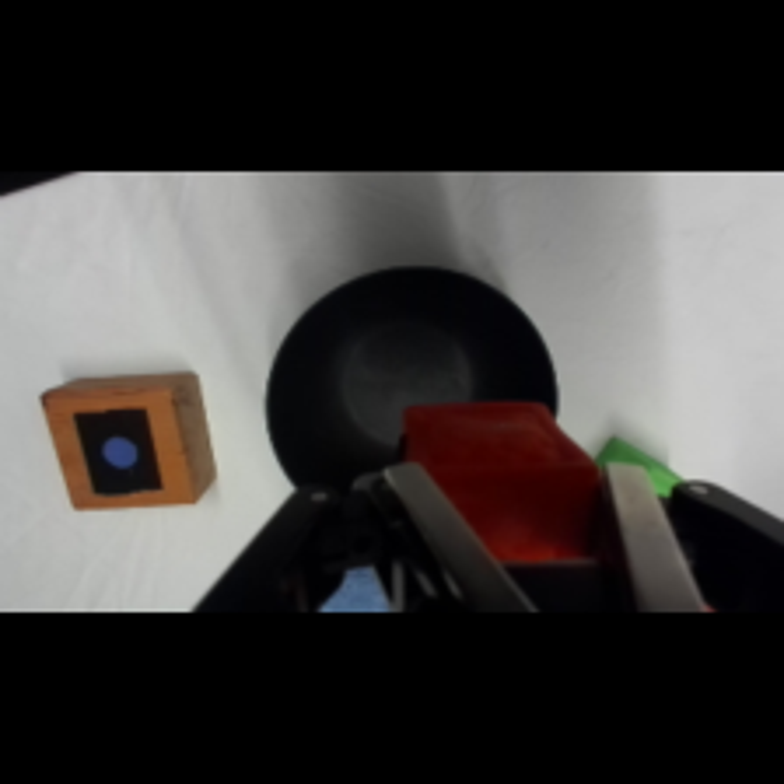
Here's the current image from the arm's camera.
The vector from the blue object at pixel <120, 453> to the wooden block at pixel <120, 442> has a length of 8 mm.
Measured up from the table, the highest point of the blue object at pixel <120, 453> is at 38 mm.
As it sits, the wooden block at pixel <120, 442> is 38 mm tall.
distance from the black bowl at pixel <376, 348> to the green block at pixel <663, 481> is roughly 212 mm
